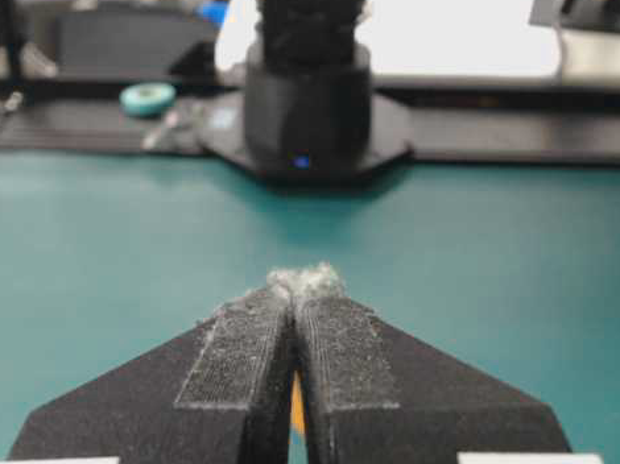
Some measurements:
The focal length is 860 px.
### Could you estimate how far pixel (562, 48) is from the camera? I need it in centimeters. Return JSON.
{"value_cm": 91.8}

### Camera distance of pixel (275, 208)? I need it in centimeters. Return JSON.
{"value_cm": 72.3}

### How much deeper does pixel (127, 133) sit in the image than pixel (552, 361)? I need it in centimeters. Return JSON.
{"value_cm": 22.3}

